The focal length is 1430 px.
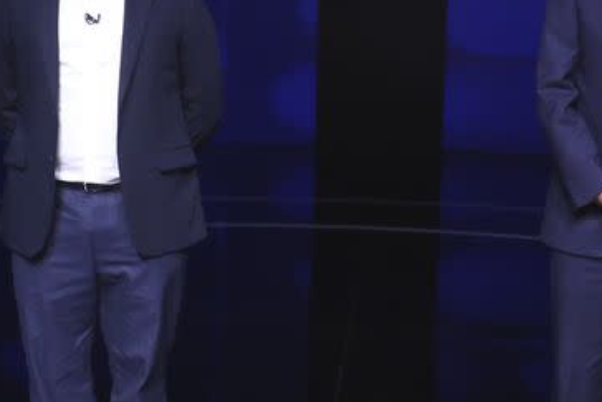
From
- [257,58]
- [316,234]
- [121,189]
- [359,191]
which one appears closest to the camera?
[121,189]

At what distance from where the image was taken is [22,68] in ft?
10.1

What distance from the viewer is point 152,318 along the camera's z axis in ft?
10.3

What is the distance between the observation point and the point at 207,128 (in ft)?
10.6

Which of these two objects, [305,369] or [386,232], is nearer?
[305,369]

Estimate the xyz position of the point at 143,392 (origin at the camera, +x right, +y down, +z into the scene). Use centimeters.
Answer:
(-35, 42, 318)

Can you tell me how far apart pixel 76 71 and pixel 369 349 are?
223 cm

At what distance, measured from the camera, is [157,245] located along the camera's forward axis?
307cm

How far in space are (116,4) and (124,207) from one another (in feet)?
1.42

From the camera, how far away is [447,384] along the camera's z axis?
4.62 metres

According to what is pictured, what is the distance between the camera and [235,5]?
10197 millimetres

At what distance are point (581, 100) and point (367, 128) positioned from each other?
6.96 m

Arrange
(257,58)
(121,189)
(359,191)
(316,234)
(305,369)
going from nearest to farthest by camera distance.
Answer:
1. (121,189)
2. (305,369)
3. (316,234)
4. (359,191)
5. (257,58)

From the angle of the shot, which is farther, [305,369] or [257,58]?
[257,58]

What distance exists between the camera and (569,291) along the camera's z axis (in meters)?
3.08

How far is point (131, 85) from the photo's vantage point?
3028mm

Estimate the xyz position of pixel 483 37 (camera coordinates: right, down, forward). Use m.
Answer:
(1.32, -1.18, 10.21)

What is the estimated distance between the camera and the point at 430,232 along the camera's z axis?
7247 mm

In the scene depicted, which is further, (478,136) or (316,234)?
(478,136)

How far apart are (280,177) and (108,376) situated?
4.41 meters

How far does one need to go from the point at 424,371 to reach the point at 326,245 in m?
2.10

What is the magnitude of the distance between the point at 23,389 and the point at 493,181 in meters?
5.04

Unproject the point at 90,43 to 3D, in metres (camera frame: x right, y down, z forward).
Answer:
(-0.45, -0.33, 3.04)
